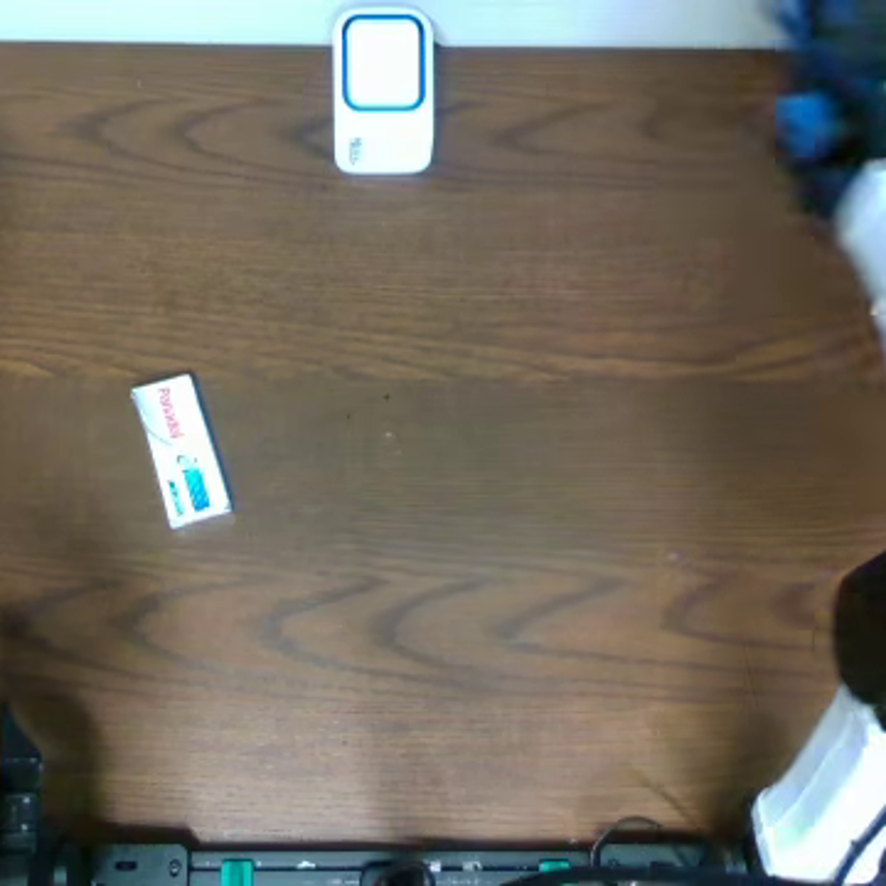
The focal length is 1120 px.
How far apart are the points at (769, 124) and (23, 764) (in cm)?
53.1
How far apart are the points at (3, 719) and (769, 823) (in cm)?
45.3
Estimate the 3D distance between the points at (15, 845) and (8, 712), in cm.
7.2
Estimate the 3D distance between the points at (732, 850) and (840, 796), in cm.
14.4
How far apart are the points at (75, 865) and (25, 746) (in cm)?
16.4
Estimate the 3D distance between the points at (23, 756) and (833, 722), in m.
0.42
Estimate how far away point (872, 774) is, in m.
0.56
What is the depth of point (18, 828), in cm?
60.7
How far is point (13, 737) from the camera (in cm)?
60.9
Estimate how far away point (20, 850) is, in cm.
61.7
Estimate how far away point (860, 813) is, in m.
0.59
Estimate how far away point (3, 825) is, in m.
0.60
